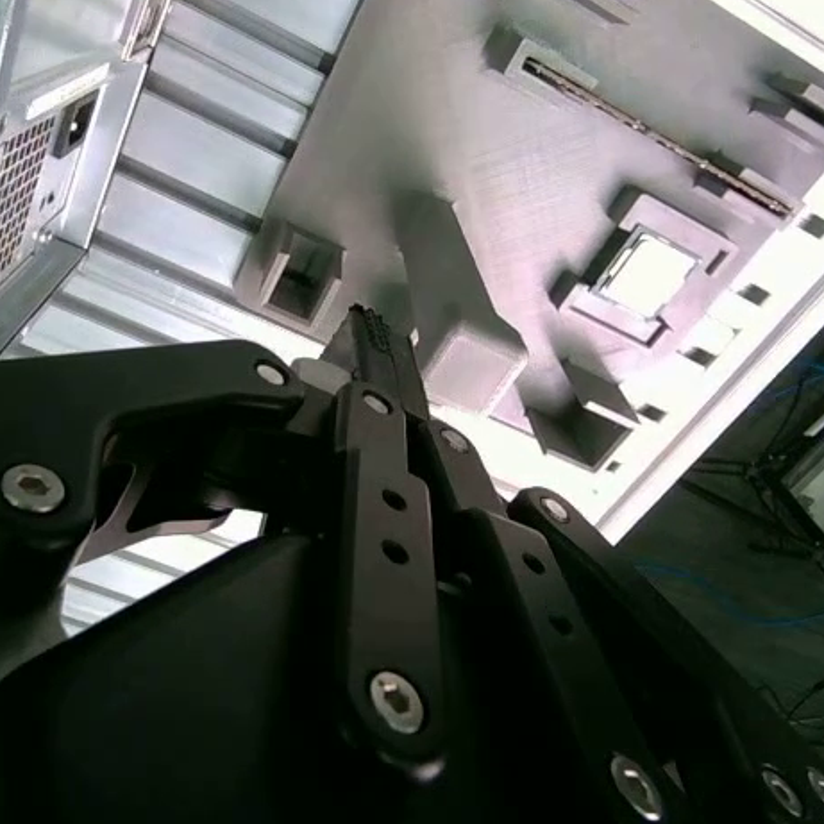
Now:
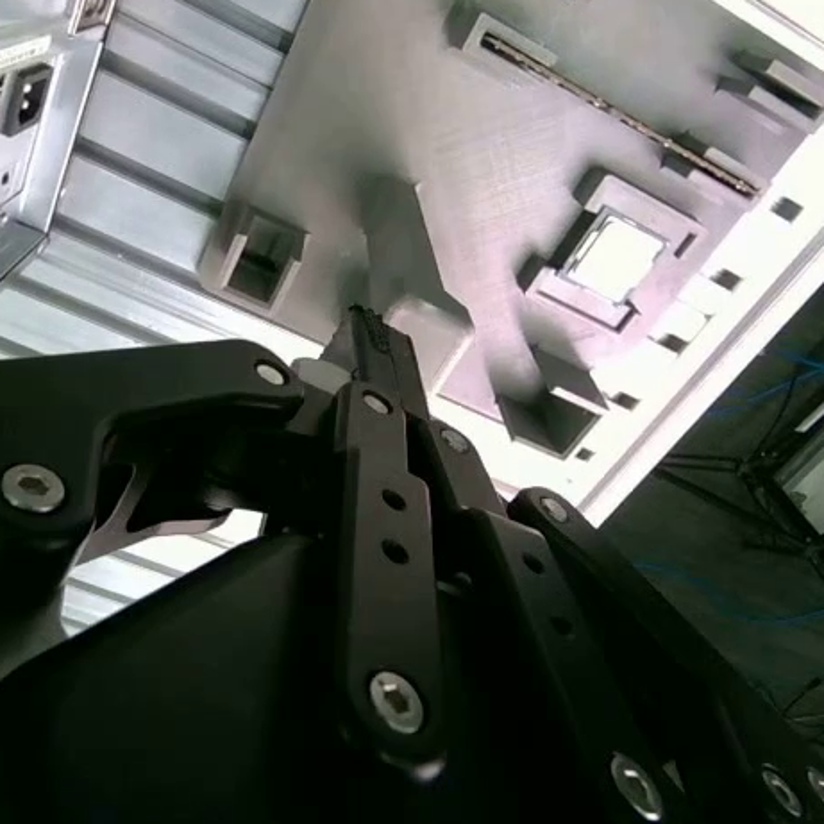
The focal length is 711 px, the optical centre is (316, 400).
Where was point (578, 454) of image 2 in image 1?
[608, 467]
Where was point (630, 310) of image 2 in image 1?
[660, 325]
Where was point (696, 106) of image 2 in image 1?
[730, 127]
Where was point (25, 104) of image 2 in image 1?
[74, 126]
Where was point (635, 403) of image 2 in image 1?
[662, 415]
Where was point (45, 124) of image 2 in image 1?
[88, 142]
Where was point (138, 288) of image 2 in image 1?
[174, 303]
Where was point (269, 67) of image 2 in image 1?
[309, 87]
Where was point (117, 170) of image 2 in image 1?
[157, 188]
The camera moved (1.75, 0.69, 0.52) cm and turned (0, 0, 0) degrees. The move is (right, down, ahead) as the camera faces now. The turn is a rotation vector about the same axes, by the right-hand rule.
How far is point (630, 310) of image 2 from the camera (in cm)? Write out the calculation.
In image 1: (660, 325)
Lens distortion: small
Without the rotation = (660, 325) rotated by (0, 0, 0) degrees = (660, 325)
Shift in x = 660 - 630 = 30 px
Pixels from centre = 660 - 316 = 344 px
Depth = (focal length · move right - pixels from centre · move ahead) / shift = (711 · 1.75 - 344 · 0.52) / 30 = (1244.25 - 178.88) / 30 = 1065.37 / 30 = 35.5 cm
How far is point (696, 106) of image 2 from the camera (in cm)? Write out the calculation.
In image 1: (730, 127)
Lens distortion: small
Without the rotation = (730, 127) rotated by (0, 0, 0) degrees = (730, 127)
Shift in x = 730 - 696 = 34 px
Pixels from centre = 730 - 316 = 414 px
Depth = (focal length · move right - pixels from centre · move ahead) / shift = (711 · 1.75 - 414 · 0.52) / 34 = (1244.25 - 215.28) / 34 = 1028.97 / 34 = 30.3 cm
